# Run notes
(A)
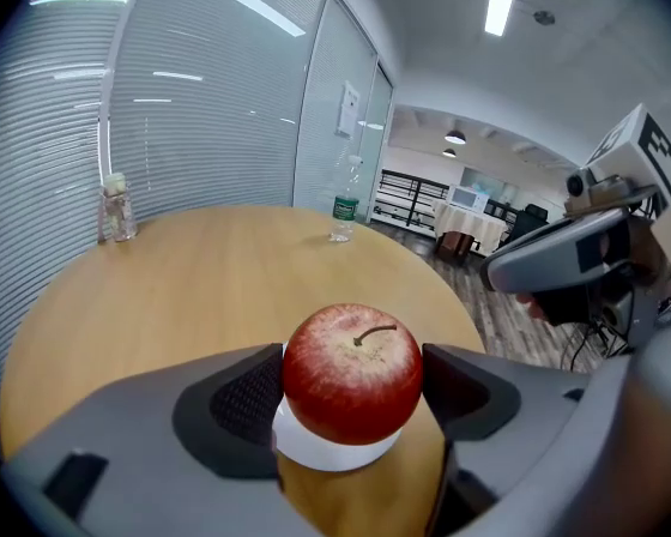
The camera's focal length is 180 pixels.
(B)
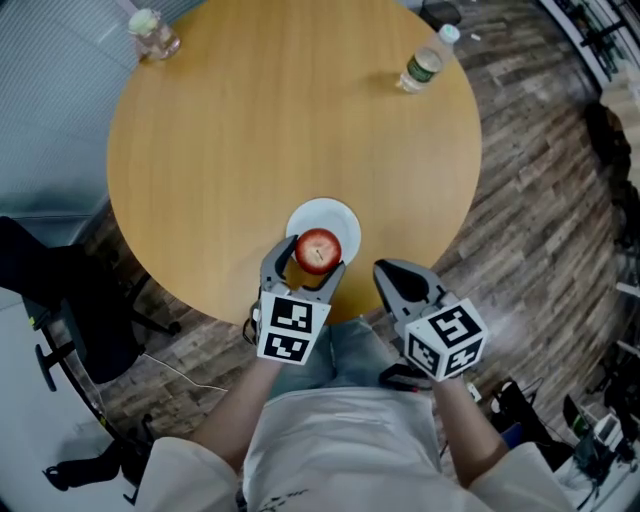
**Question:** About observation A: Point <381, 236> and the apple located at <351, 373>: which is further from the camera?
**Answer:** Point <381, 236>

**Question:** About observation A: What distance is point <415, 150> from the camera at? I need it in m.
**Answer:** 3.826 meters

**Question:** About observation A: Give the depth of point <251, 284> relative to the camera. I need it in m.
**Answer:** 0.300 meters

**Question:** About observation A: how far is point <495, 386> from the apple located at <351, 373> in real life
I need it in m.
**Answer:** 0.048 meters

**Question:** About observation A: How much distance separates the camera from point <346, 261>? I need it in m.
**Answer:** 0.406 meters

